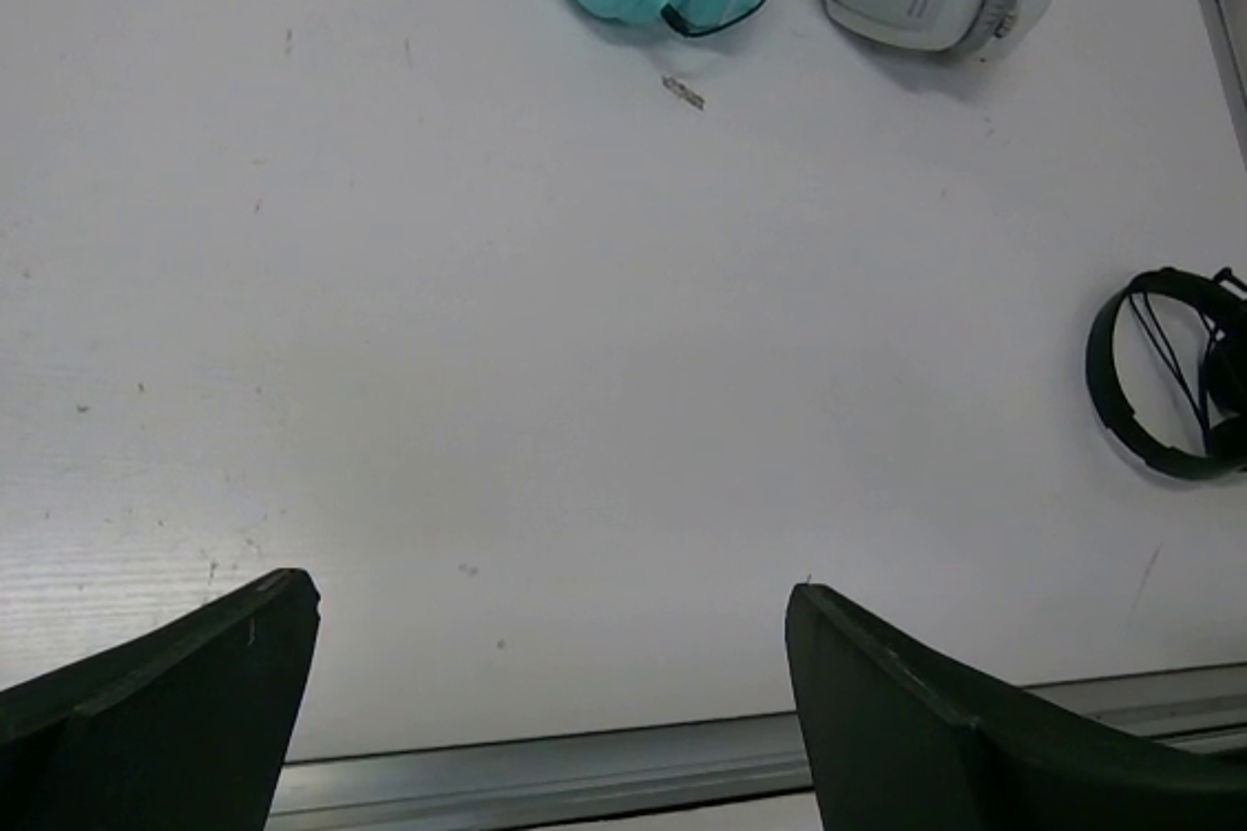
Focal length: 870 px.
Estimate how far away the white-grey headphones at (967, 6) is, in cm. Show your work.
Physical size ~ 13.9 cm
Endpoints: (828, 6), (1046, 6)
Size in pixels = 1046 - 828 = 218 px
Depth = focal length * physical size / size in pixels = 870 * 13.9 / 218 = 55.5 cm
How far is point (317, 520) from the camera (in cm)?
41.0
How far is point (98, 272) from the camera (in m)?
0.401
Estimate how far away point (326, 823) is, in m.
0.385
